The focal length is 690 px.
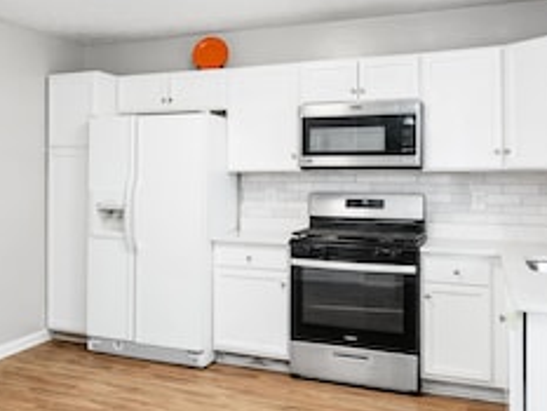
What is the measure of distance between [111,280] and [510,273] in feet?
8.75

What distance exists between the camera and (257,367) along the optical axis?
4.89 meters

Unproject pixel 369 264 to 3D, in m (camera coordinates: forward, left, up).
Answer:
(4.51, -0.53, -0.35)

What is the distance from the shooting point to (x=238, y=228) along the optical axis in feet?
17.6

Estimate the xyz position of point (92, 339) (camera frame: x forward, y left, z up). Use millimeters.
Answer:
(4967, 1327, -986)

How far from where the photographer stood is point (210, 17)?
4826 mm

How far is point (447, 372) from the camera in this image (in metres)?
4.53

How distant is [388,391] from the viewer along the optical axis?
4.56m

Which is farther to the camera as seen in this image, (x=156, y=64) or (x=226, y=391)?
(x=156, y=64)

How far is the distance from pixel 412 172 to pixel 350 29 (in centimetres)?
109

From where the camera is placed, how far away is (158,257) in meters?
4.81

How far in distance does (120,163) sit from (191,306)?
1.11 metres

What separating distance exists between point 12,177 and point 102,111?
859 millimetres

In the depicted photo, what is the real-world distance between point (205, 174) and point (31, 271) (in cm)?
153

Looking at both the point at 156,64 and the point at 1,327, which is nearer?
the point at 1,327

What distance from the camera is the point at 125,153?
190 inches

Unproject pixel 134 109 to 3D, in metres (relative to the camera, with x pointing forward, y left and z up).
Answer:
(5.15, 1.05, 0.73)

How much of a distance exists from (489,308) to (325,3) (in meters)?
2.08

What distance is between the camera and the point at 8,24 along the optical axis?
182 inches

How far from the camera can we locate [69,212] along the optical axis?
5103 mm
